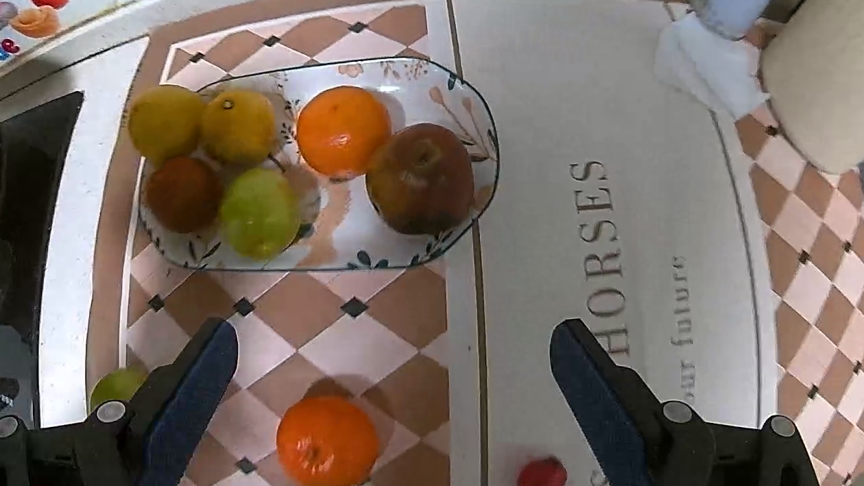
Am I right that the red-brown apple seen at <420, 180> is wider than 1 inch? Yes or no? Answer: Yes
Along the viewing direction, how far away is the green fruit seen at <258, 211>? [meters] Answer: It's about 0.253 meters away.
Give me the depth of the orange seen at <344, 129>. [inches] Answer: 10.3 inches from the camera.
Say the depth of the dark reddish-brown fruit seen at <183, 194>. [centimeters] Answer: About 26.8 centimeters.
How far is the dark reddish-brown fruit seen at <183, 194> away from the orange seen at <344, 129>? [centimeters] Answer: About 12.1 centimeters, straight-line.
